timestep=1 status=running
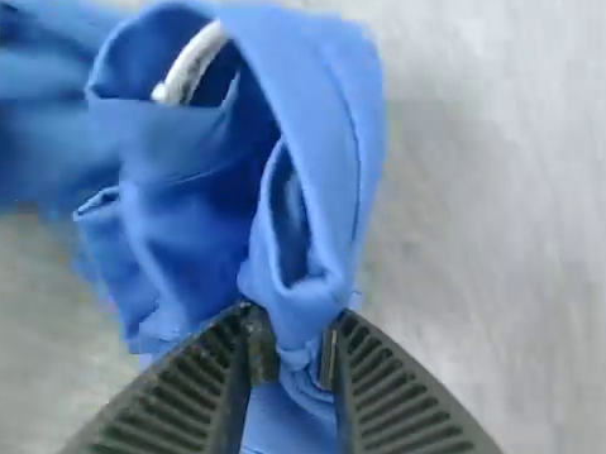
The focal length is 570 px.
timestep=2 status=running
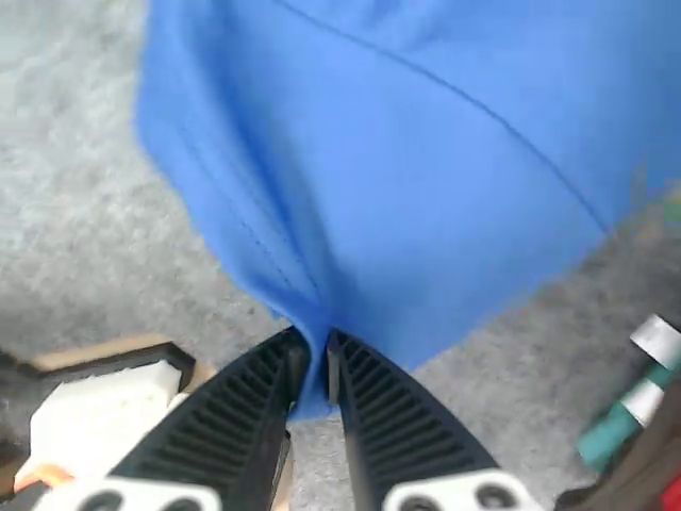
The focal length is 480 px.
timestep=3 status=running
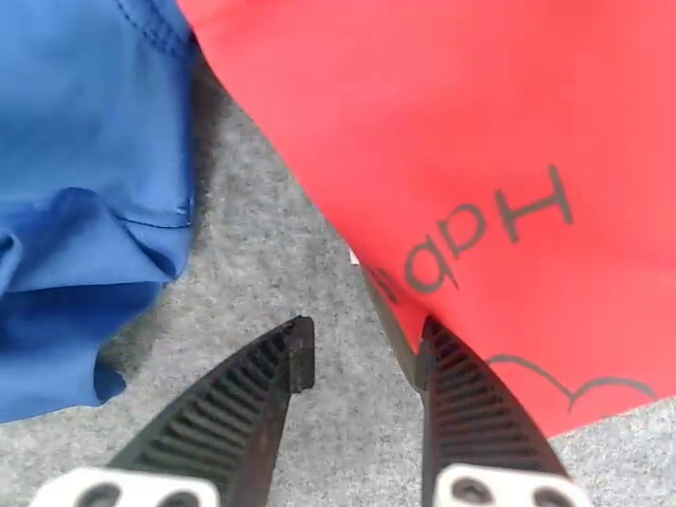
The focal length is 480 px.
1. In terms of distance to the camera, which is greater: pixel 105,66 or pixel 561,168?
pixel 105,66
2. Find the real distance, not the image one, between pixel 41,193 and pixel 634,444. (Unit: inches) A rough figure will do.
10 in
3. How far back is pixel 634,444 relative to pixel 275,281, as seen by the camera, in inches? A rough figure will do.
1 in
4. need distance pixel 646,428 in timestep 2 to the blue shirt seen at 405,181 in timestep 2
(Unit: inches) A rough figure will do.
5 in
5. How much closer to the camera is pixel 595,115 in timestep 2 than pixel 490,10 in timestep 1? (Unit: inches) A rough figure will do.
5 in
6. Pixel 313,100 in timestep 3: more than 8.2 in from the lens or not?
no
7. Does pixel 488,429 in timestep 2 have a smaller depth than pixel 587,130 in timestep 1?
yes
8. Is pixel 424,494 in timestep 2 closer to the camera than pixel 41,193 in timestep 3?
yes
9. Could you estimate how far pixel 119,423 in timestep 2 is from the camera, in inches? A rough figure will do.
7 in
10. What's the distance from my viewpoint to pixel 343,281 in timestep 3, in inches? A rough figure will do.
7 in
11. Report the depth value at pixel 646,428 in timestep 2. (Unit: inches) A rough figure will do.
7 in
